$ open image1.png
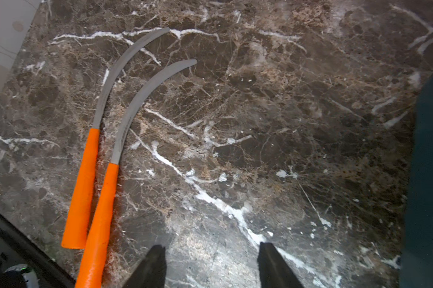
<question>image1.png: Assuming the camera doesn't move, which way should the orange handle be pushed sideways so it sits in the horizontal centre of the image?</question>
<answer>right</answer>
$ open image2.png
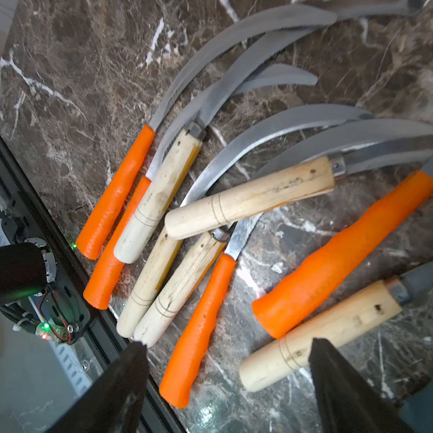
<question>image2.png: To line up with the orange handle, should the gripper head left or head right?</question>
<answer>right</answer>
